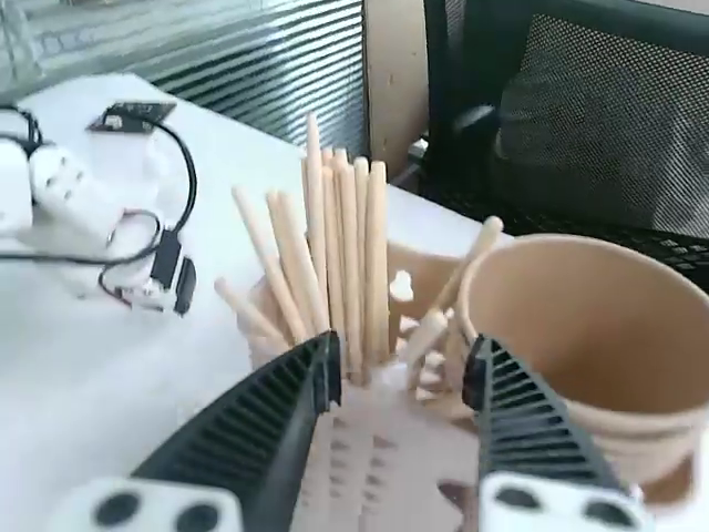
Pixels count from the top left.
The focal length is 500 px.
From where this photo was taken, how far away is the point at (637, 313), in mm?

Its depth is about 177 mm.

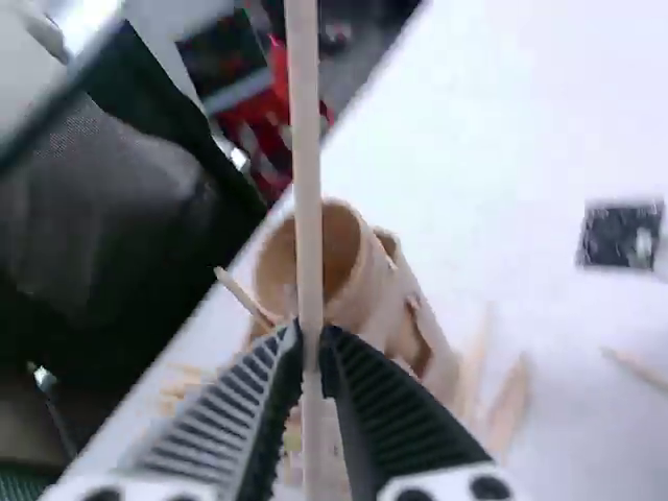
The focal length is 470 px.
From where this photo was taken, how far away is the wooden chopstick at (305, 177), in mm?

Its depth is about 120 mm.

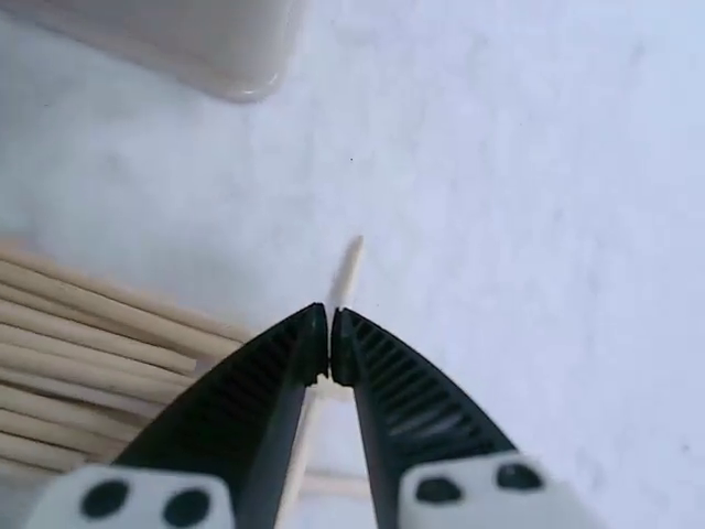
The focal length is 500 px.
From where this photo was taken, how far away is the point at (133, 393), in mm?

Its depth is about 152 mm.

